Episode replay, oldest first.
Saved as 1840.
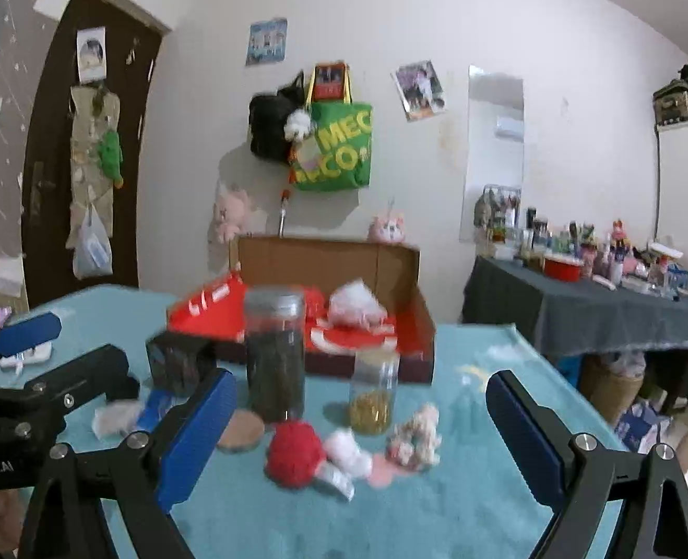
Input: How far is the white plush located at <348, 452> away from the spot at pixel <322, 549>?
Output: Approx. 8.7 centimeters.
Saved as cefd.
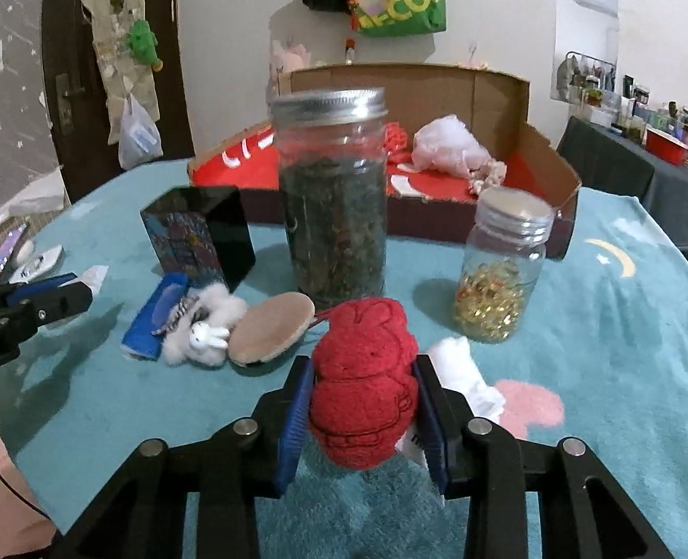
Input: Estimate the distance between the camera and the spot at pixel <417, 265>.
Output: Approx. 23.2 centimeters.
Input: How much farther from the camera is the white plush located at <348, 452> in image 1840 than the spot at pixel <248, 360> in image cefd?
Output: 7.8 centimeters.
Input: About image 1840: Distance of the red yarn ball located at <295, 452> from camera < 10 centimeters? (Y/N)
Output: N.
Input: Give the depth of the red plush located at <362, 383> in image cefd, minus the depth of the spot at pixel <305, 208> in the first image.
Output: -136.5 centimeters.
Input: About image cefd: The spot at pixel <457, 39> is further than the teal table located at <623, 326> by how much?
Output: Approx. 76.2 centimeters.
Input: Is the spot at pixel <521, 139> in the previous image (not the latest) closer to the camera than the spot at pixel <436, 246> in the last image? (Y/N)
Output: N.
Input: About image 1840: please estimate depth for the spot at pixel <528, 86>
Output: Approx. 120.2 centimeters.
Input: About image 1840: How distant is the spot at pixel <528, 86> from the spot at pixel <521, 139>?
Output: Approx. 30.6 centimeters.
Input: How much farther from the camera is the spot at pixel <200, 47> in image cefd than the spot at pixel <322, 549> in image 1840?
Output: 104.3 centimeters.
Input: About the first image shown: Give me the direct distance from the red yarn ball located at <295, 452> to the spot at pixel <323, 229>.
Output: Approx. 131.3 centimeters.
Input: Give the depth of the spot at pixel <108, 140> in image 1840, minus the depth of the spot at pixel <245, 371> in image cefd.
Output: 97.9 centimeters.
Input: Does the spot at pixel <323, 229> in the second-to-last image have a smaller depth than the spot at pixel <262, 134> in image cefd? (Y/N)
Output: N.
